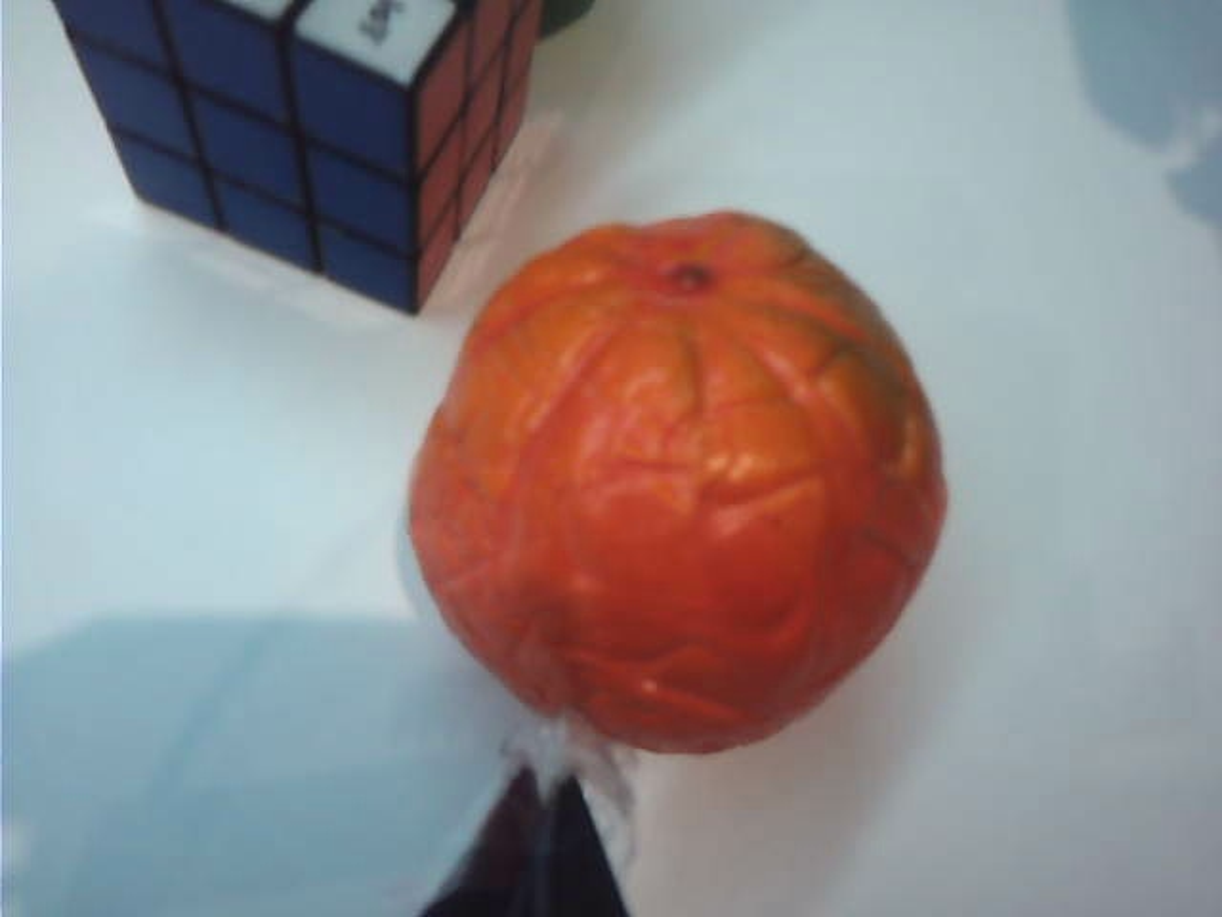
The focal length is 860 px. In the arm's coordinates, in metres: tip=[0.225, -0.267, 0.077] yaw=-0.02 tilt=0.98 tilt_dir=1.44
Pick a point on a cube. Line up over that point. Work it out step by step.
Cube: at (308, 134)
Going straight down, the gripper lands at: (514, 835)
Offset right in the image ≈ -0.042 m
Offset up in the image ≈ 0.094 m
Image right, in the arm's axes = (cos(yaw), sin(yaw)) = (cos(-0.02), sin(-0.02)) = (1.000, -0.020)
Image up, in the arm's axes = (-sin(yaw), cos(yaw)) = (0.020, 1.000)
Move = offset right × image right + offset up × image up = -0.042 × (1.000, -0.020) + 0.094 × (0.020, 1.000) = (-0.040, 0.095) m
New position = tip + move = (0.225, -0.267) + (-0.040, 0.095) = (0.185, -0.172) m
Length of the move = √((-0.040)² + 0.095²) = 0.103 m
Lined up already (within 0.02 m)? 0.103 ≥ 0.02, so no
